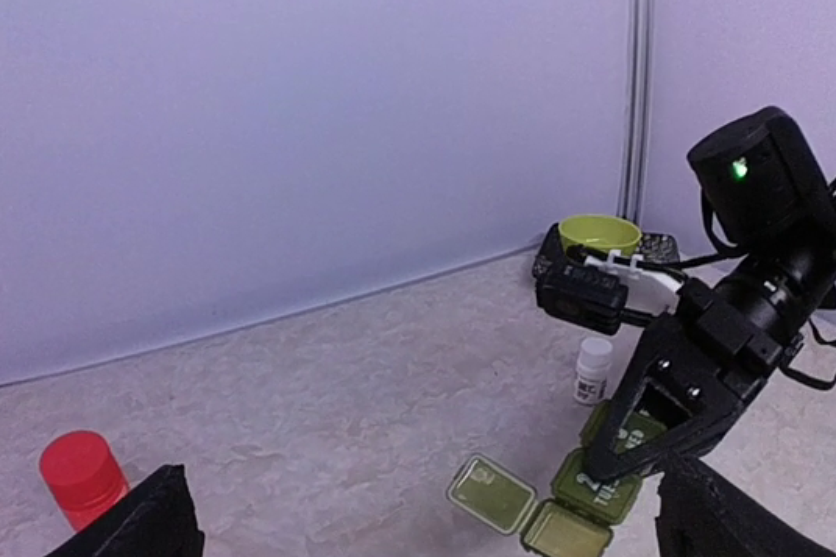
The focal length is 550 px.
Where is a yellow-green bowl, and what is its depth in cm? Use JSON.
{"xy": [607, 233], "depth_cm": 72.7}
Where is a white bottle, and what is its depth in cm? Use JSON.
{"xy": [596, 350], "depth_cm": 46.6}
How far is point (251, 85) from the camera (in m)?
0.573
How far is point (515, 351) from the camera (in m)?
0.568
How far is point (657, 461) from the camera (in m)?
0.230
